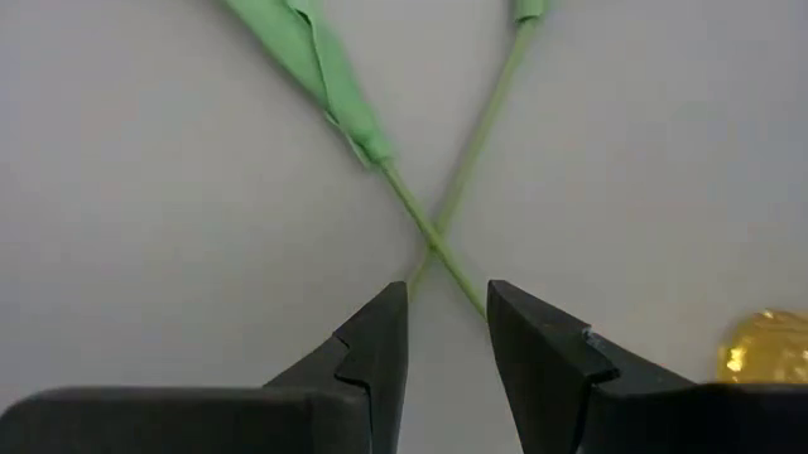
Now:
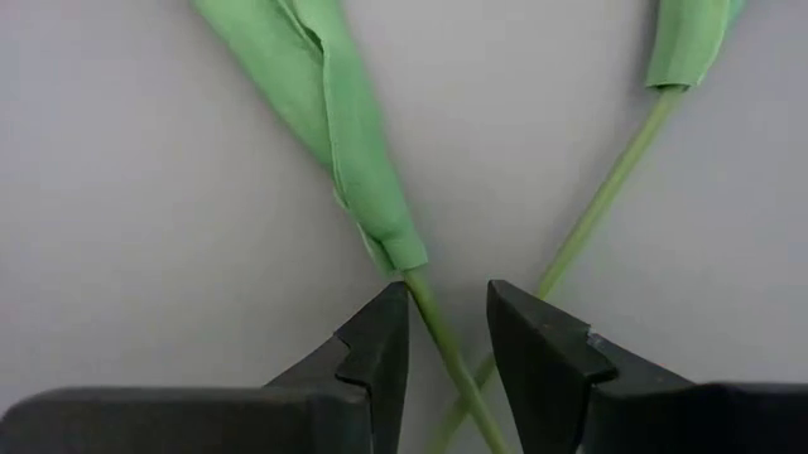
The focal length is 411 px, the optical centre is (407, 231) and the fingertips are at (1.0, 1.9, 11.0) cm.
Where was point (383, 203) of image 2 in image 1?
[360, 118]
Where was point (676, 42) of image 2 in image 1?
out of view
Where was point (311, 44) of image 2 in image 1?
[301, 19]
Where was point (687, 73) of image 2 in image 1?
[534, 9]
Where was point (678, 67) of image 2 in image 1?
[528, 6]
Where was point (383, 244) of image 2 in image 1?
[363, 145]
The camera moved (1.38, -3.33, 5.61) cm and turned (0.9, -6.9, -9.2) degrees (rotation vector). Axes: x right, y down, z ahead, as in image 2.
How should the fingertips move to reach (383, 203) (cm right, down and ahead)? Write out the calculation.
Match in image 1: (360, 118)
Lens distortion: small
With the camera's turn undone = (360, 118) rotated by (-0.9, 6.9, 9.2) degrees = (428, 123)
Parallax in y = 123 - 203 = -80 px
Pixels from centre = 123 - 231 = -108 px
Depth = (focal length * move down - pixels from centre * move ahead) / parallax = (411 * (-3.33) - (-108) * 5.61) / (-80) = (-1368.63 - (-605.88)) / (-80) = -762.75 / (-80) = 9.5 cm
Right of the camera = (x - centre x) * depth / focal length = (383 - 407) * 9.5 / 411 = -0.6 cm
Down from the camera = (y - centre y) * depth / focal length = (203 - 231) * 9.5 / 411 = -0.6 cm
Offset = (right, down, depth) - fingertips = (-0.6, -0.6, 9.5) - (1.0, 1.9, 11.0) = (-1.6, -2.5, -1.5) cm
Is that point where the fingertips would close? no
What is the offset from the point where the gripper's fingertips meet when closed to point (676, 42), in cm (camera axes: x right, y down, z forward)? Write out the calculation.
Match in image 1: out of view, so can't triangulate
Estimated depth: about 10.3 cm
Right of the camera = (x - centre x) * depth / focal length = (676 - 407) * 10.3 / 411 = 6.7 cm
Down from the camera = (y - centre y) * depth / focal length = (42 - 231) * 10.3 / 411 = -4.7 cm
Offset = (right, down, depth) - fingertips = (6.7, -4.7, 10.3) - (1.0, 1.9, 11.0) = (5.7, -6.6, -0.7) cm
Is that point where the fingertips would close? no
